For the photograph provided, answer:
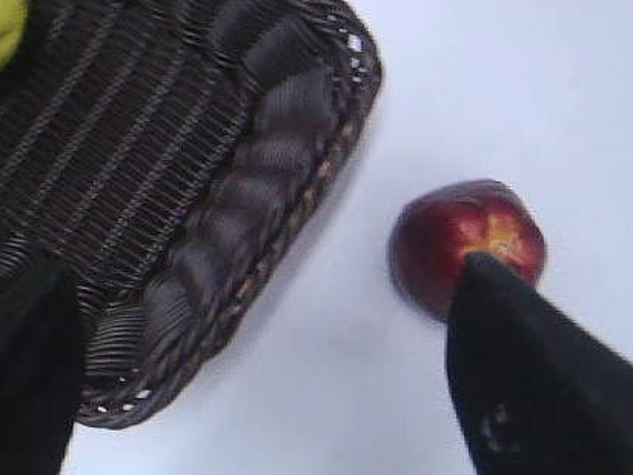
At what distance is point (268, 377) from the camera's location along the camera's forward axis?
364 mm

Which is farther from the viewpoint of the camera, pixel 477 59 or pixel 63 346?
pixel 477 59

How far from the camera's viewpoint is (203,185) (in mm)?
363

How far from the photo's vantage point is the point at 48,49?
0.352 m

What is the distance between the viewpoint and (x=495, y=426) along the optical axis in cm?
10.7

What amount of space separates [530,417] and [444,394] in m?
0.290

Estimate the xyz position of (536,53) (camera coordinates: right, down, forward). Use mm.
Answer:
(108, -90, 369)

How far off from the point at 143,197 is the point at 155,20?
8.6 cm

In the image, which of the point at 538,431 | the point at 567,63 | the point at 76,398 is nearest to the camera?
the point at 538,431

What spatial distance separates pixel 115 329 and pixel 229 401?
6.4 cm

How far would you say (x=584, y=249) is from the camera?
0.380 m

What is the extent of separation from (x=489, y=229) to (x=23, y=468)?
271mm

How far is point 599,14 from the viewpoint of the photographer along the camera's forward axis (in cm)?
37.4

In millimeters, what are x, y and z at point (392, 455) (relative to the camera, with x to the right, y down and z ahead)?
(36, 103, 376)

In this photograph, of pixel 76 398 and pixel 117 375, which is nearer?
pixel 76 398

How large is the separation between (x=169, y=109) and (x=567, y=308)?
0.217 m

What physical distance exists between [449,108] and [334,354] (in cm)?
13.0

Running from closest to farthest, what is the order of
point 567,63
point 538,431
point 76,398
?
point 538,431
point 76,398
point 567,63

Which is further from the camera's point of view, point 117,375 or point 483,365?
point 117,375

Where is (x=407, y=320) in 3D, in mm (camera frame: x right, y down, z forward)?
(44, 39, 371)

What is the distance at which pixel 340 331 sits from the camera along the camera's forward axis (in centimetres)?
36.5

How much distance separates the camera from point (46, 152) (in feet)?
1.164

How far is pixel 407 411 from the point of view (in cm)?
37.5
